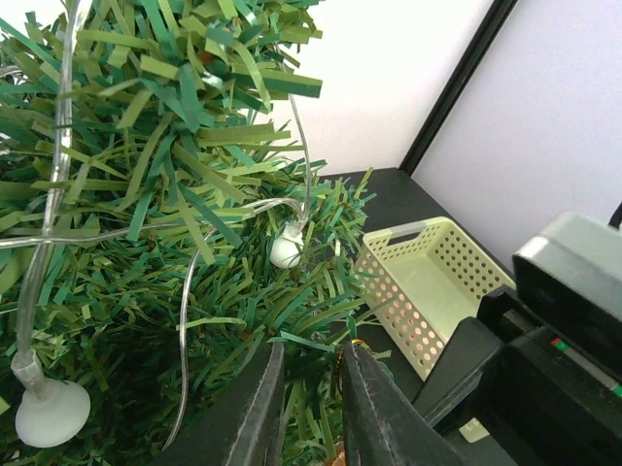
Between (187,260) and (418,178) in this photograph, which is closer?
(187,260)

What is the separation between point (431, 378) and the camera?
0.518 feet

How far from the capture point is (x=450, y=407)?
15.9cm

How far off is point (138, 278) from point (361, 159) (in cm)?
77.5

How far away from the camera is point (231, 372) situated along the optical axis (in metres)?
0.13

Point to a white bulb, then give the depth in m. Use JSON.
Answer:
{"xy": [287, 249], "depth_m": 0.150}

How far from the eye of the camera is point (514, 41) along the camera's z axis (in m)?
0.72

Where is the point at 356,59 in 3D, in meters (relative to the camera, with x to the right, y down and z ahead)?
(0.073, -0.295, 0.635)

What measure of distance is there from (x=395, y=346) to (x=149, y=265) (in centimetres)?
46.5

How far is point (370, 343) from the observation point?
1.700 ft

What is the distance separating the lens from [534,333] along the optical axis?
158 millimetres

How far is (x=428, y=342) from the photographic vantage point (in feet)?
1.57

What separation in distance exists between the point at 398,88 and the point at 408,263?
0.35 meters

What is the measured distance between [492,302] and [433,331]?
0.30m

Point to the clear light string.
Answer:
(183, 321)

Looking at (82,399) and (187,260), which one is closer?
(82,399)

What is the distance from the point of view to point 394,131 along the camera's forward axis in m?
0.84

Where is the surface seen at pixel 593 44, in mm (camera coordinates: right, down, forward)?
(471, -322, 632)

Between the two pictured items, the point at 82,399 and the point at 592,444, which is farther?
the point at 592,444
